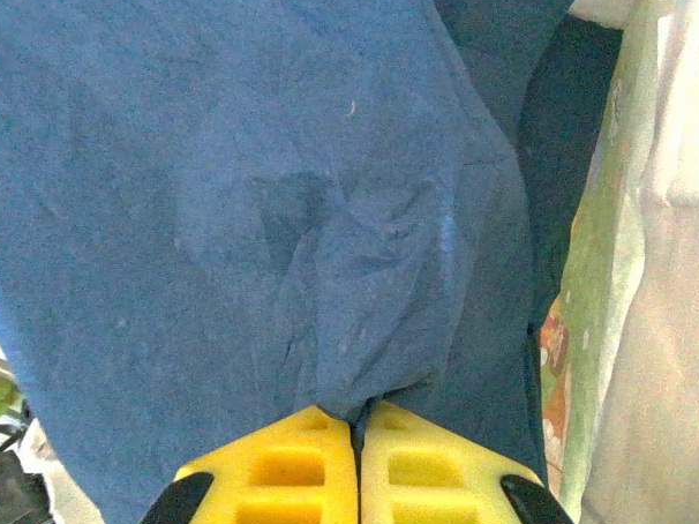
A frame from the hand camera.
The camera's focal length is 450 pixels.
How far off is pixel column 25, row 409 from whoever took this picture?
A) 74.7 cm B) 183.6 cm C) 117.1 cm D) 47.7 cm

D) 47.7 cm

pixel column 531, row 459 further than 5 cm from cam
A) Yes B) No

A) Yes

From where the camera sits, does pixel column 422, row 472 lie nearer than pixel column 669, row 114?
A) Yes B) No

A) Yes

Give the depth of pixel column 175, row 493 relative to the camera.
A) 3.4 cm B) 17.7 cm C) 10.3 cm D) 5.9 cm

D) 5.9 cm

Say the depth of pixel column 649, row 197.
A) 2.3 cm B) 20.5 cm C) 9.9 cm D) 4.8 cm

C) 9.9 cm

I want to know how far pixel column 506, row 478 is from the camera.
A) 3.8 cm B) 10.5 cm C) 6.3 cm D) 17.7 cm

C) 6.3 cm

